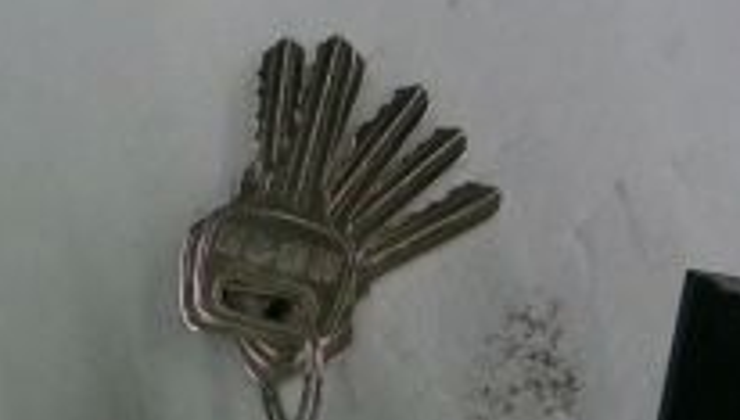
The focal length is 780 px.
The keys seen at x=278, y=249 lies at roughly 0.123 metres from the camera.
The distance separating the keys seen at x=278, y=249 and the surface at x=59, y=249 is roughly 0.040 metres.
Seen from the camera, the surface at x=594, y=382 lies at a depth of 0.137 metres.
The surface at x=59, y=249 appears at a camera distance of 0.128 metres.
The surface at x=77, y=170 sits 0.132 metres from the camera.
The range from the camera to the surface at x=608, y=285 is 0.141 metres.
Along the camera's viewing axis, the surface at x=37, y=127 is 0.133 metres out.
